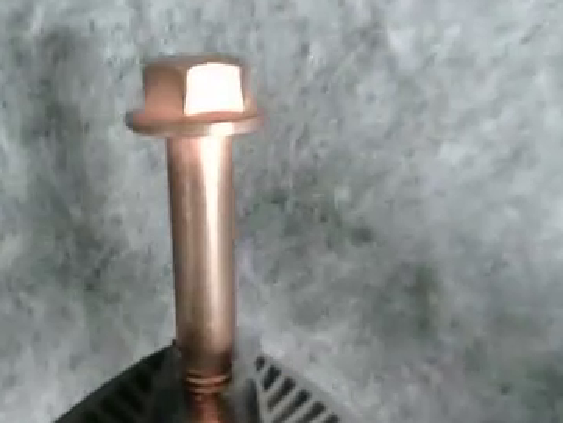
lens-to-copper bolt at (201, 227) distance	0.104 meters
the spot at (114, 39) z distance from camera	0.139 meters
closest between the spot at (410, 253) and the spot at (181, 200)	The spot at (181, 200)
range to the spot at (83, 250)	0.141 meters
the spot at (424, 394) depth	0.151 meters
